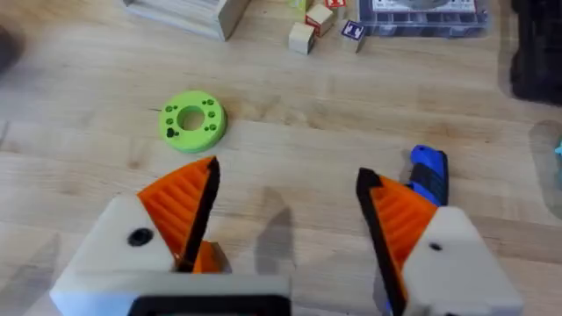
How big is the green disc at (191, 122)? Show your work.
Real span ≈ 8.6 cm
Edge pixels: (170, 144), (215, 99)
Apparent span = √((215 - 170)² + (144 - 99)²) = 64 px
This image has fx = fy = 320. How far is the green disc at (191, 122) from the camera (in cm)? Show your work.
Distance from the camera = focal length · real span / apparent span = 320 · 8.6 / 64 = 43.0 cm
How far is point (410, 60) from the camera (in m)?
0.478
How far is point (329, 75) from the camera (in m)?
0.473
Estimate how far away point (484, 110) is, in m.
0.448
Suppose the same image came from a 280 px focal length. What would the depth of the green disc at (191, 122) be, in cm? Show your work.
Distance from the camera = focal length · real span / apparent span = 280 · 8.6 / 64 = 37.6 cm
